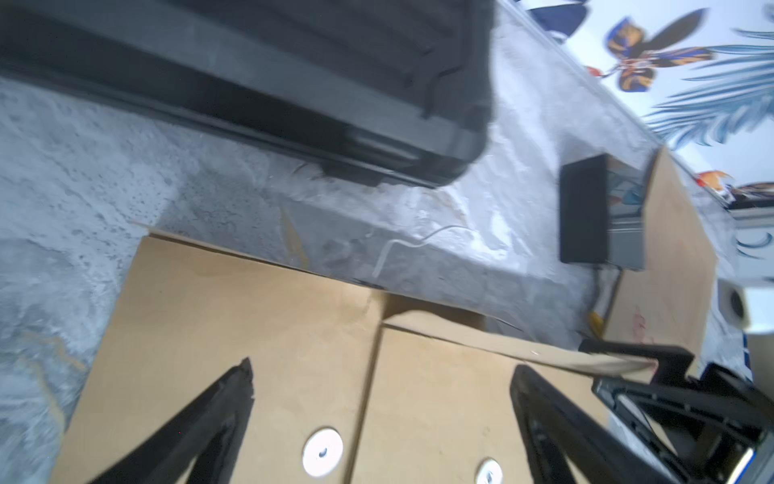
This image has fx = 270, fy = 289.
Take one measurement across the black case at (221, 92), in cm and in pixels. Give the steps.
Physical size ≈ 19.4 cm
Edge pixels: (76, 92), (490, 92)
Apparent size = 490 − 76 = 414 px
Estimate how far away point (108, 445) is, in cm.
12.5
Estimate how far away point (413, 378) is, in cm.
19.5
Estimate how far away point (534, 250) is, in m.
0.269
